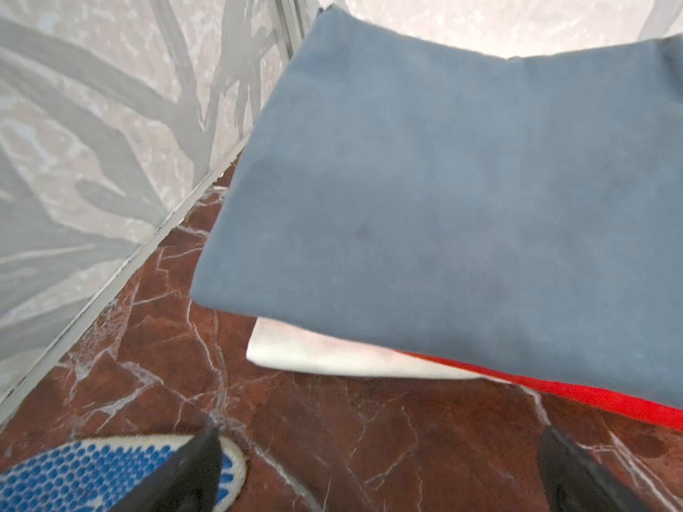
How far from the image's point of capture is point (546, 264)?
122 millimetres

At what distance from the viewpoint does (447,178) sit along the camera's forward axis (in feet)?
0.52

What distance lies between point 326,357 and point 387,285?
0.05m

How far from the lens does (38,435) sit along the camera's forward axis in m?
0.18

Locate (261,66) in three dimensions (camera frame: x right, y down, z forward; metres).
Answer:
(-0.095, -0.217, 0.413)

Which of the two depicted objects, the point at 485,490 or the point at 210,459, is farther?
the point at 485,490

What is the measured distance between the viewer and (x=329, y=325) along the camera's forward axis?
13.4 cm

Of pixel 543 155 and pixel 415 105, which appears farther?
pixel 415 105

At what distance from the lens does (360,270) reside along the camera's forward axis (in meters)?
0.14

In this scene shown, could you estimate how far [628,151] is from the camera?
0.14m

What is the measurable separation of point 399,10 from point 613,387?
41.2 cm

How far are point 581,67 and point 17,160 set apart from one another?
0.37 metres

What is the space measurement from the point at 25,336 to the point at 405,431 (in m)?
0.28

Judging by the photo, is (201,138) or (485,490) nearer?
(485,490)

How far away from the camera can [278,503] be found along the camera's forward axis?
14.1cm

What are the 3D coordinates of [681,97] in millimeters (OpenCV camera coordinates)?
(188, -82, 157)

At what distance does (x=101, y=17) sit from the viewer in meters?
0.26
